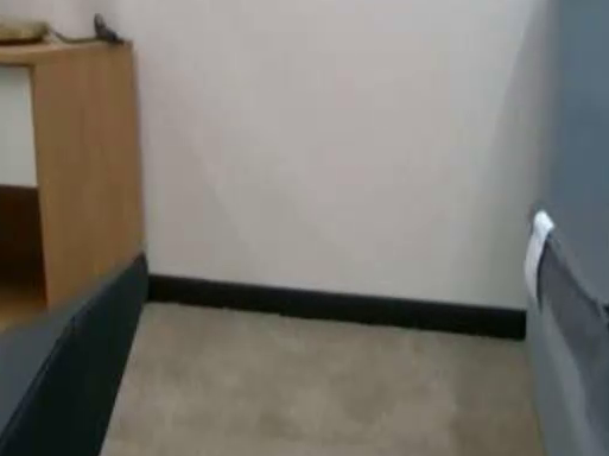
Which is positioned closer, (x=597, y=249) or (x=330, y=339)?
(x=597, y=249)

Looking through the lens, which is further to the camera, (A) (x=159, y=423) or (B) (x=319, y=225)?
(B) (x=319, y=225)

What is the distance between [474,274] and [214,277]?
0.550m

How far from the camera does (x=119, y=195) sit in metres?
1.180

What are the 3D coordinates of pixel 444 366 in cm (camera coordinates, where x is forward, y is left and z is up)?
(109.6, -26.4, -19.4)

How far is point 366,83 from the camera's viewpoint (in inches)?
44.63

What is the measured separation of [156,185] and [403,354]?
0.584m

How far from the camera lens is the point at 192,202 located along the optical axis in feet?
4.136

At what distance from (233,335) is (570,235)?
700 mm

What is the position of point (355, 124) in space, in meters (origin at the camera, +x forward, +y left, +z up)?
(1.153, -0.102, 0.156)

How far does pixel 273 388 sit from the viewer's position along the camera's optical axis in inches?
40.69

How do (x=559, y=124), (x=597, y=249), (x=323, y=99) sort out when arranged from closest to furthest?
1. (x=597, y=249)
2. (x=559, y=124)
3. (x=323, y=99)

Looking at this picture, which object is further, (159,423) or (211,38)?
(211,38)

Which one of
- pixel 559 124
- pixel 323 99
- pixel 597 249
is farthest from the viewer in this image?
pixel 323 99

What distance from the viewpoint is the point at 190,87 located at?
121.1cm

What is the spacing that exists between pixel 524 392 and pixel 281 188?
1.807 ft

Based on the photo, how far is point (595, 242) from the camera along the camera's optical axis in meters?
0.656

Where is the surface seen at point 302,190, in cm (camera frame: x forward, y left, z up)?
(120.5, 0.4, 5.9)

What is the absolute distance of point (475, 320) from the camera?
1.183 metres

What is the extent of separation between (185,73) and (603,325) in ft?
3.026

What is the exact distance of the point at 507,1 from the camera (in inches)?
41.13

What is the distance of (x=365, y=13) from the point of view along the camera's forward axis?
3.628 feet

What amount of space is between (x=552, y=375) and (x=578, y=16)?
1.509 feet
